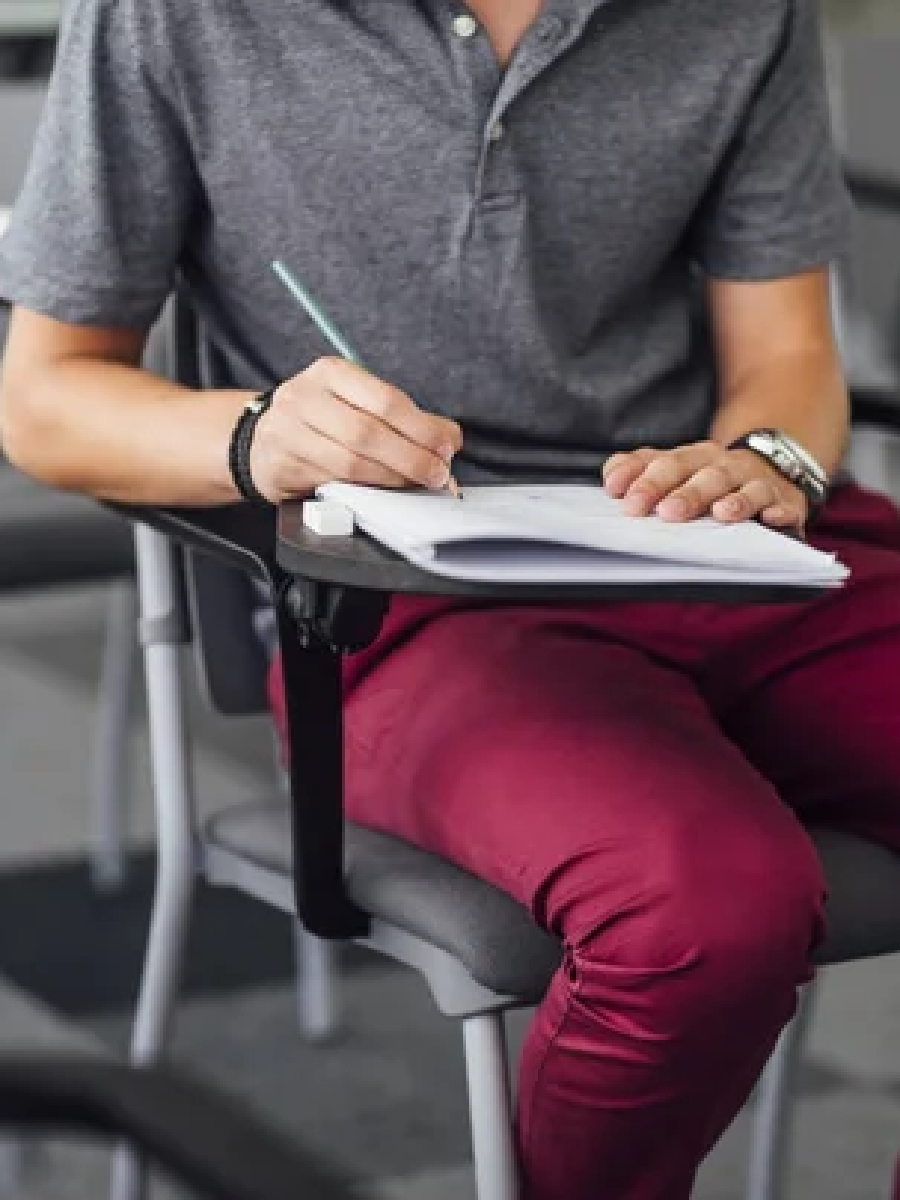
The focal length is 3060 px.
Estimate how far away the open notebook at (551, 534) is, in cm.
150.0
